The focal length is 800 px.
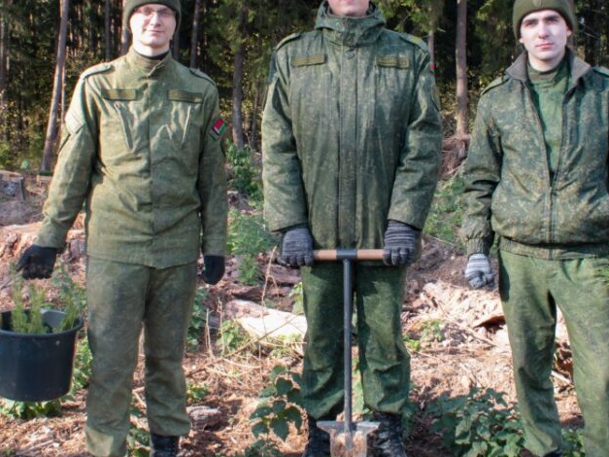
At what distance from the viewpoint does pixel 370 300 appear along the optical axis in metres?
3.57

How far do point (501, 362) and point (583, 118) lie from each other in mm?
2484

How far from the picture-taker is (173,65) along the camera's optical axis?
357cm

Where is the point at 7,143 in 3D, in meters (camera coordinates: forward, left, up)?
(21.69, 8.07, 2.32)

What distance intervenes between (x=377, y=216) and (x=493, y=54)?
21.5 m

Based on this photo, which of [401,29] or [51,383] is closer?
[51,383]

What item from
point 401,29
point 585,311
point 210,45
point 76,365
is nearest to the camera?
point 585,311

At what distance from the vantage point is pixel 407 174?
11.4 ft

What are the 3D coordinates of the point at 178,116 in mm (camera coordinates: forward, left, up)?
(3489, 555, 495)

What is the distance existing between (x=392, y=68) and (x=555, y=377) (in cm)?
248

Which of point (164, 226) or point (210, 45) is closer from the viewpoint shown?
point (164, 226)

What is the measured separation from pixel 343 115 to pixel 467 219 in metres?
0.74

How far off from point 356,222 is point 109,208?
42.4 inches

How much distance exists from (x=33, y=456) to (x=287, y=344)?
6.88 feet

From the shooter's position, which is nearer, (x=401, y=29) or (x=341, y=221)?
(x=341, y=221)

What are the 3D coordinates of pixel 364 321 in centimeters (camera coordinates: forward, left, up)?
(362, -27, -42)

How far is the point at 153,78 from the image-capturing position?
11.4 feet

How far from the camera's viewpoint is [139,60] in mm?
3468

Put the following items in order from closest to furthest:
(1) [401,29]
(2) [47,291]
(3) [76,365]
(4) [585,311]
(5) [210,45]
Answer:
(4) [585,311], (3) [76,365], (2) [47,291], (1) [401,29], (5) [210,45]

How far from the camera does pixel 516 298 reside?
11.3 ft

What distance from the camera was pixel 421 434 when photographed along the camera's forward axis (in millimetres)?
4265

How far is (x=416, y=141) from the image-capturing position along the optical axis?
3.49 metres

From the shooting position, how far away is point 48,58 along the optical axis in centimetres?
2993
